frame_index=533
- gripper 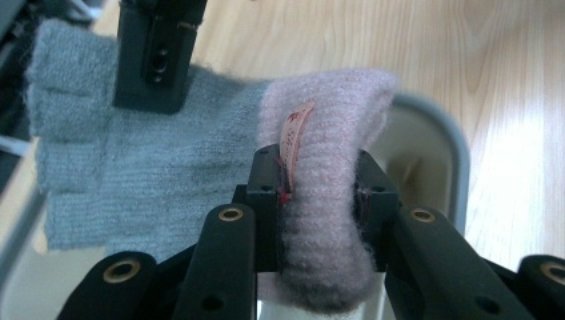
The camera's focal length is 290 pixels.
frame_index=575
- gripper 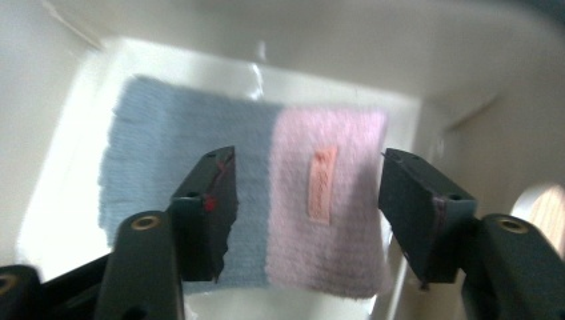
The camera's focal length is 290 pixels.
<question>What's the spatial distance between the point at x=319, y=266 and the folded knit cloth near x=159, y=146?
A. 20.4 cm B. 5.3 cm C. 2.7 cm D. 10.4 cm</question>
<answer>D.</answer>
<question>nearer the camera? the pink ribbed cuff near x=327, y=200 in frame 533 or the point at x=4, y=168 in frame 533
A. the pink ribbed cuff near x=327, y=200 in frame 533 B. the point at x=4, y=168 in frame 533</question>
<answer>A.</answer>
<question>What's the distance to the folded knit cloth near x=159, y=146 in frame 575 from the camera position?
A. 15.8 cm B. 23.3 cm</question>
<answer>A.</answer>
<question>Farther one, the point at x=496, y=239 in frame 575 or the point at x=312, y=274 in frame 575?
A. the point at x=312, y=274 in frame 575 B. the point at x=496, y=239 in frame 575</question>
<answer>A.</answer>
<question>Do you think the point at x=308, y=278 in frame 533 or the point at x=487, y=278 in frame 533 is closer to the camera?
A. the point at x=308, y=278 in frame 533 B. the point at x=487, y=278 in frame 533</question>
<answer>B.</answer>
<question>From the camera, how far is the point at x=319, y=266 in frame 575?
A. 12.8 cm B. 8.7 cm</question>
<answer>A.</answer>
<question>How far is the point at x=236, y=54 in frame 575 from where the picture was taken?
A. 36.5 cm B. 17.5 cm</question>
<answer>B.</answer>
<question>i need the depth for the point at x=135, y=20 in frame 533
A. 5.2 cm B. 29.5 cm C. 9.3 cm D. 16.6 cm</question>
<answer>C.</answer>
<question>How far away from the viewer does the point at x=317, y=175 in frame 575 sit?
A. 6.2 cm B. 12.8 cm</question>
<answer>B.</answer>
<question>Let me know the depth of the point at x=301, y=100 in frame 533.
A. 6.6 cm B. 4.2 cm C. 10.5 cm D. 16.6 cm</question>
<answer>C.</answer>
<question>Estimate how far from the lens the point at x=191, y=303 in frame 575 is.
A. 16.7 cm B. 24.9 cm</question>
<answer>A.</answer>
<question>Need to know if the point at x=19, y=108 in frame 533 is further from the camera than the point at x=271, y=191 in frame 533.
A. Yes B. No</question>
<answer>A.</answer>
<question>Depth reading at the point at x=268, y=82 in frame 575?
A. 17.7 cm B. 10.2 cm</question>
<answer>A.</answer>
